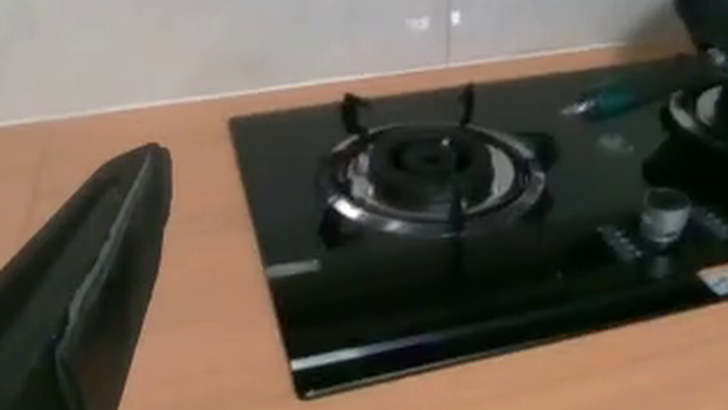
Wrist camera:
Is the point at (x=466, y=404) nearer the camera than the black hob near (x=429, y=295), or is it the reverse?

The point at (x=466, y=404).

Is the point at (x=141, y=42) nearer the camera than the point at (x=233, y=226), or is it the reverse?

The point at (x=233, y=226).

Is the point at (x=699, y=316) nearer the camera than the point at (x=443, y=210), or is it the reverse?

The point at (x=699, y=316).

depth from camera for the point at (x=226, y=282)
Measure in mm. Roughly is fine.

591 mm.

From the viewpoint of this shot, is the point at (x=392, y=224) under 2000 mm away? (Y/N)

Y.

